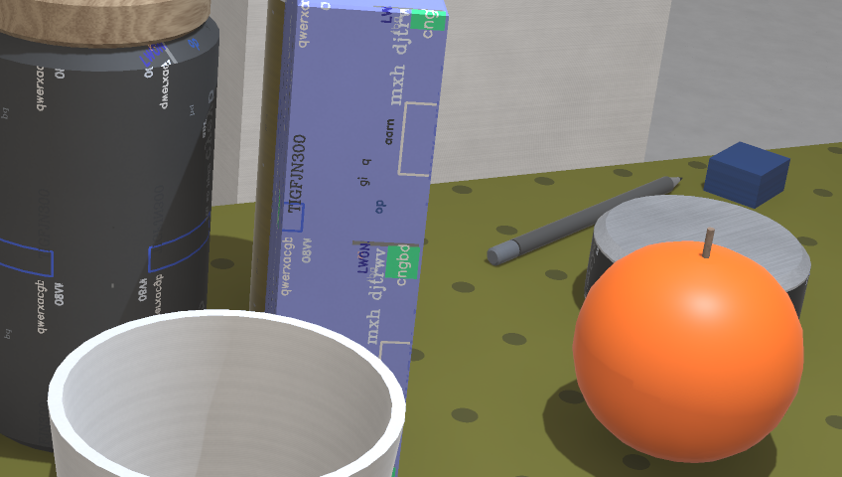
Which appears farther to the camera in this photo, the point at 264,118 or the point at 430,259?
the point at 430,259

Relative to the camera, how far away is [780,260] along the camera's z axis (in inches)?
24.32

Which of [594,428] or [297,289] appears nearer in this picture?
[297,289]

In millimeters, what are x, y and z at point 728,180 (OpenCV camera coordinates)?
(143, -27, 753)

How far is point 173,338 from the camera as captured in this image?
14.93 inches

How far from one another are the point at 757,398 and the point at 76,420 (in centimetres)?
24.0

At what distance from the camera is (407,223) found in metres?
0.440

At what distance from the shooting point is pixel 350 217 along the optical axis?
1.437 ft

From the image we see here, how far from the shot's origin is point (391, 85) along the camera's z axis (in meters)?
0.422

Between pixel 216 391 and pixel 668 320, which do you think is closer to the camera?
pixel 216 391

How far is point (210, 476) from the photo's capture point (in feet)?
1.297

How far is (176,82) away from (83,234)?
0.172ft

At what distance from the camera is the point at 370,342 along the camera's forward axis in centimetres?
45.6

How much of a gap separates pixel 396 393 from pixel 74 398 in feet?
0.233

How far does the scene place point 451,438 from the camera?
547 millimetres

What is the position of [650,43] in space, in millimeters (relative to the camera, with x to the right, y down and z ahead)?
(278, -236, 1952)

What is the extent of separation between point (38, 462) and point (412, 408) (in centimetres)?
12.9

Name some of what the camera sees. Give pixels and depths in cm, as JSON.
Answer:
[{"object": "block", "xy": [747, 174], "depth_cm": 74.6}]
